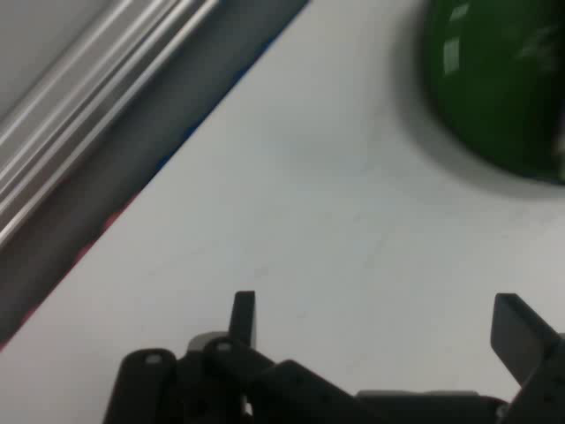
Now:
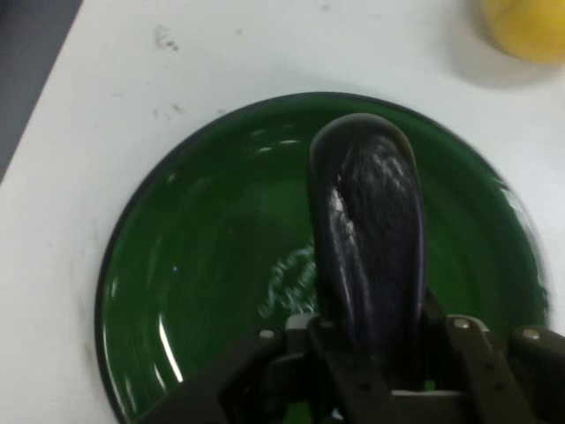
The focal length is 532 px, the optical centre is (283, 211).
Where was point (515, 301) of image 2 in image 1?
out of view
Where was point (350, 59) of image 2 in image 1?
out of view
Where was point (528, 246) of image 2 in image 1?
out of view
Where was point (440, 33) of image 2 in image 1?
out of view
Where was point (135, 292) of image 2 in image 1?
out of view
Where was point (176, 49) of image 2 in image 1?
out of view
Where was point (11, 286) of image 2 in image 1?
out of view
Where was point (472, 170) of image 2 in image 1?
out of view
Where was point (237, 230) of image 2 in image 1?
out of view
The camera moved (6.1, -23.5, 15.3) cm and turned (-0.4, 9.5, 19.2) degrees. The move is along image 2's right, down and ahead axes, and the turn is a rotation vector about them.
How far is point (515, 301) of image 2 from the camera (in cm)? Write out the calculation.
In image 1: out of view, so can't triangulate
Depth by eye: about 27.9 cm
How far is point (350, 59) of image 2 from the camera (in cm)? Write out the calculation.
In image 1: out of view, so can't triangulate
Depth by eye: about 31.5 cm
